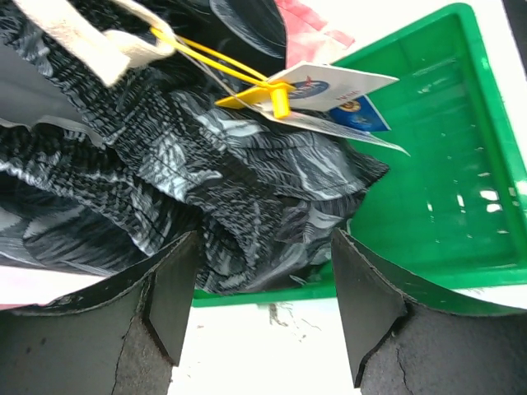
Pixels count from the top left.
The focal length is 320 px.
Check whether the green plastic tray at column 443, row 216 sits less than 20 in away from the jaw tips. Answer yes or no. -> Yes.
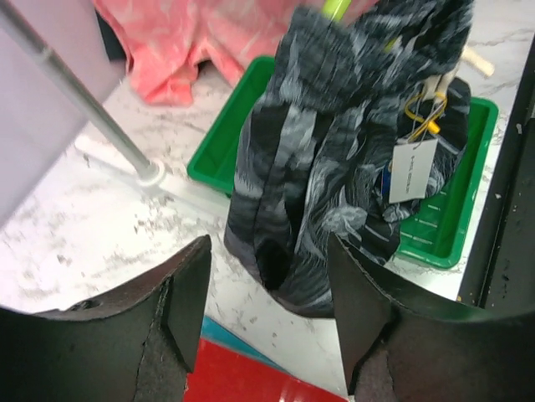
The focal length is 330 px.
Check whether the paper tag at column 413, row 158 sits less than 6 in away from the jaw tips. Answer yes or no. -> No.
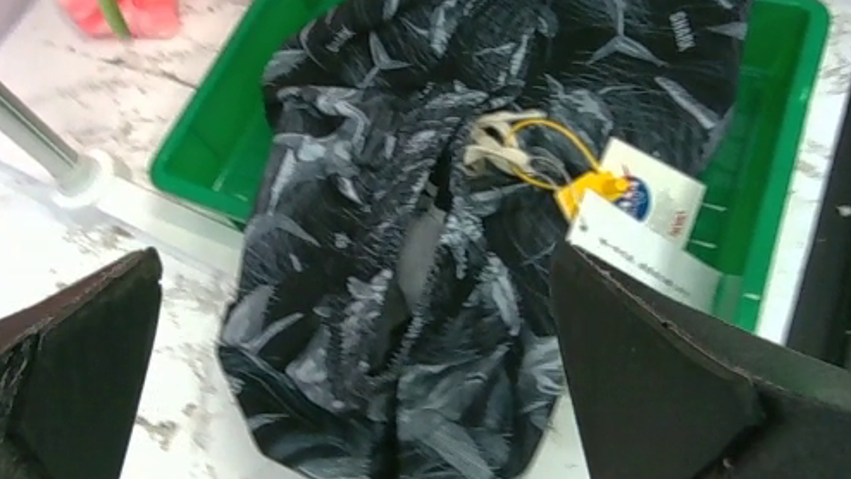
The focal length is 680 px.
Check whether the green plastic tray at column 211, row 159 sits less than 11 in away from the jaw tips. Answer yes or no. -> No.
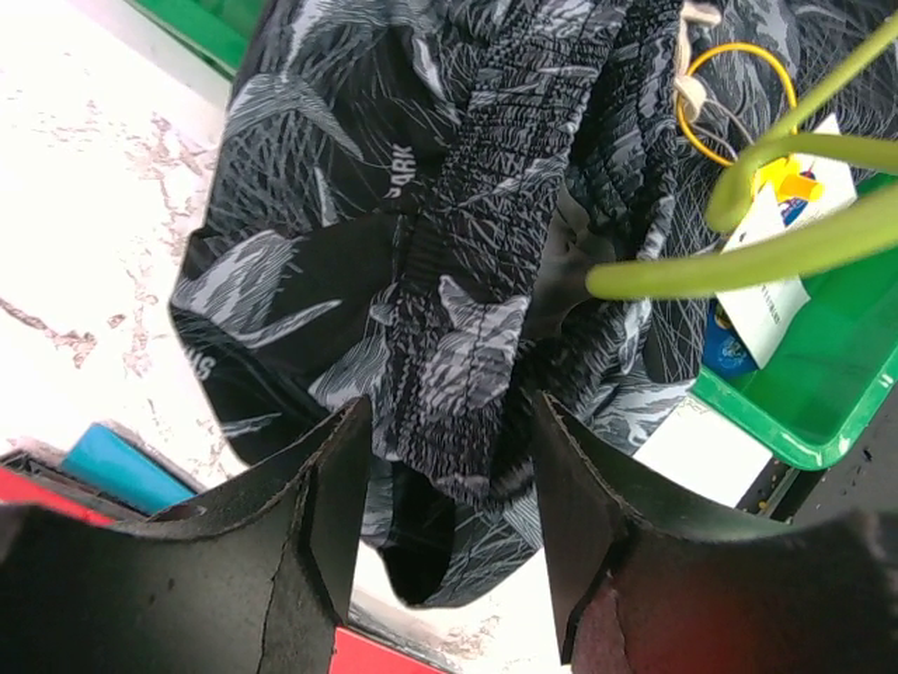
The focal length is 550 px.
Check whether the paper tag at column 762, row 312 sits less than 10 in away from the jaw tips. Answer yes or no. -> Yes.
